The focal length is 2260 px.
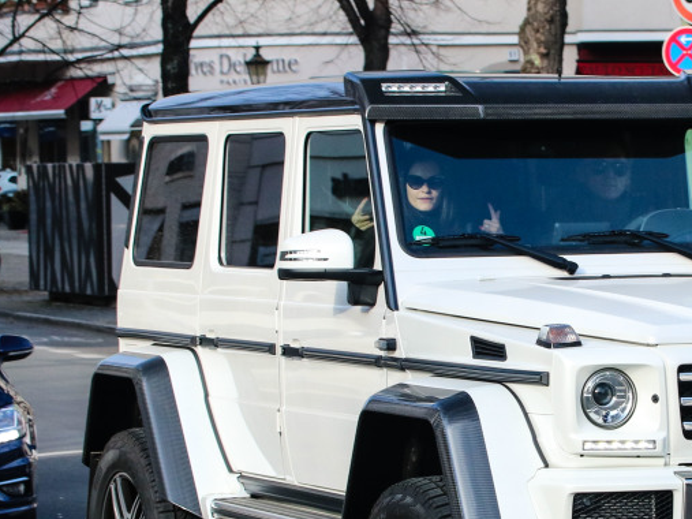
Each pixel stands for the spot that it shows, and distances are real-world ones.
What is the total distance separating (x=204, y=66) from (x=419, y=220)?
43.9m

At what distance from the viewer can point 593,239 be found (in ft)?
24.8

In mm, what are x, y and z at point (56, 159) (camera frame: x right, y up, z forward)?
(-7628, 2636, 61029)

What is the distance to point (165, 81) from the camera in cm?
3080

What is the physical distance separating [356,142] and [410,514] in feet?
5.12

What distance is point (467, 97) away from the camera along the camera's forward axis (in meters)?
7.60

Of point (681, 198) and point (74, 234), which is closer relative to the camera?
point (681, 198)

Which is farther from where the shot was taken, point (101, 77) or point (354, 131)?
point (101, 77)

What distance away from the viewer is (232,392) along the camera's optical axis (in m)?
8.49

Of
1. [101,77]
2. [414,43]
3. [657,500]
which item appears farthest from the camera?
[101,77]

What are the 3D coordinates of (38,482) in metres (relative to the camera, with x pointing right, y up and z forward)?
(-2.06, -1.51, 15.42)

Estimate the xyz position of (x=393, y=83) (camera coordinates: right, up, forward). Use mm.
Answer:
(162, 588, 7643)

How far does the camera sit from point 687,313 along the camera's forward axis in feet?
21.6

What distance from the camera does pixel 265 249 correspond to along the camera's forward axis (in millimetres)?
8347

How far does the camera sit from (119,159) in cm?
4343

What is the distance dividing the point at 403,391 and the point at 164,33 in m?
24.1

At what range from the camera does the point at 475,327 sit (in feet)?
22.5

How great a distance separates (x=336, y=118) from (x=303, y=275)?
77 centimetres

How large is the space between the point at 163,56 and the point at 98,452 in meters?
21.6

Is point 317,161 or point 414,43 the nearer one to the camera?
point 317,161

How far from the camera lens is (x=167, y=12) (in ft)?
99.7

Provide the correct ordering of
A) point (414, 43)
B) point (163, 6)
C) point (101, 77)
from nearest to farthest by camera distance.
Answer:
point (163, 6) < point (414, 43) < point (101, 77)

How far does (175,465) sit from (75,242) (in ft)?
88.5
